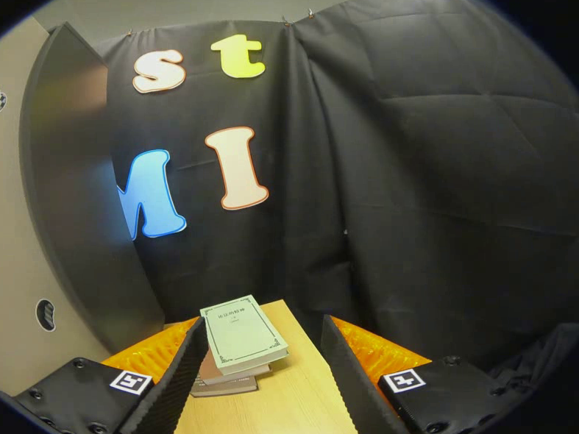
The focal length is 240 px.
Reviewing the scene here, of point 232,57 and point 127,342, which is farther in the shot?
point 232,57

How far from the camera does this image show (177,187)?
0.632 m

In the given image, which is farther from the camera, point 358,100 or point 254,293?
point 254,293

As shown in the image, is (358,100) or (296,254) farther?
(296,254)

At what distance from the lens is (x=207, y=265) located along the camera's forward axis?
27.65 inches

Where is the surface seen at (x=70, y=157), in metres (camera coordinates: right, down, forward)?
(-0.336, -0.112, 0.234)

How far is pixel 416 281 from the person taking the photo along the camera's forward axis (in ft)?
1.754

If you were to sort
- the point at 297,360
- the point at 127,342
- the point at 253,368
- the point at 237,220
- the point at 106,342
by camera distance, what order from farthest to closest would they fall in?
the point at 237,220, the point at 297,360, the point at 253,368, the point at 127,342, the point at 106,342

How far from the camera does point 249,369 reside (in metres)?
0.391

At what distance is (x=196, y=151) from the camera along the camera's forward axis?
64.4 centimetres

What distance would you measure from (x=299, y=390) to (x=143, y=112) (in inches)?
36.97

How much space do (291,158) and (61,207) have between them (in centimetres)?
64.0

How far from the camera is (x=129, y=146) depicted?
0.545m

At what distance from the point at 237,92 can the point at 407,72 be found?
20.96 inches

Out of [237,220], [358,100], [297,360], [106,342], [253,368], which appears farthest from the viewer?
[237,220]

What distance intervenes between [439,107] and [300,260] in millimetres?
668

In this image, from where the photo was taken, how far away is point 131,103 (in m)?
0.521

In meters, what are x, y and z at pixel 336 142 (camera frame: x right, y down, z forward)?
(0.142, -0.247, 0.651)

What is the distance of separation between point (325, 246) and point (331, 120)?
447mm

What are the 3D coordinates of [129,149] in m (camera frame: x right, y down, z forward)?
(-0.460, -0.232, 0.545)

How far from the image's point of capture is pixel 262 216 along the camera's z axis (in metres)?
0.755

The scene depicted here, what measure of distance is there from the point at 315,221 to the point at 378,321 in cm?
41.3

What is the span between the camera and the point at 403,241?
55.6 centimetres
